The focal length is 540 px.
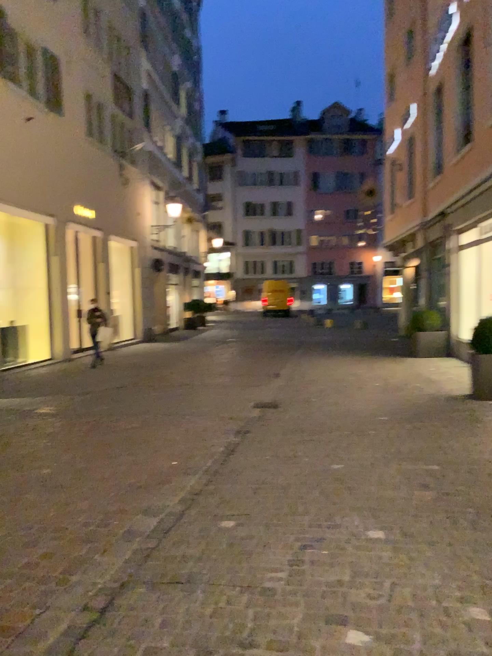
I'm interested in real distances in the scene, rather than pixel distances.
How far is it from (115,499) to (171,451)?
1205 mm

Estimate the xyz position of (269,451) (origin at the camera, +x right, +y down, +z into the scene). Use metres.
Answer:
(0.22, 1.17, 4.86)

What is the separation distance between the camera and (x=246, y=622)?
7.40ft

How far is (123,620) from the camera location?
2.33 metres

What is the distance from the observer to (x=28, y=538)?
125 inches

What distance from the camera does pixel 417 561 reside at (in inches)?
107

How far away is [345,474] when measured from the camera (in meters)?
4.11

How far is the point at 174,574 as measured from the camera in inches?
107

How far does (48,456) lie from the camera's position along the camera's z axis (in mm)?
4742

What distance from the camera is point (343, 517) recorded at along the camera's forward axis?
3309 millimetres

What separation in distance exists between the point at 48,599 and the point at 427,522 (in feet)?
6.82

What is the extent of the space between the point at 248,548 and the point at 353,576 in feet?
2.04

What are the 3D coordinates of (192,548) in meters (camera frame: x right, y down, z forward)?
(-0.29, 1.26, 3.01)

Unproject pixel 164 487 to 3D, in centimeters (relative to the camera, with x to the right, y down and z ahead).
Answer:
(-60, 123, 402)

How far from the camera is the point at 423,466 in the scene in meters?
4.14
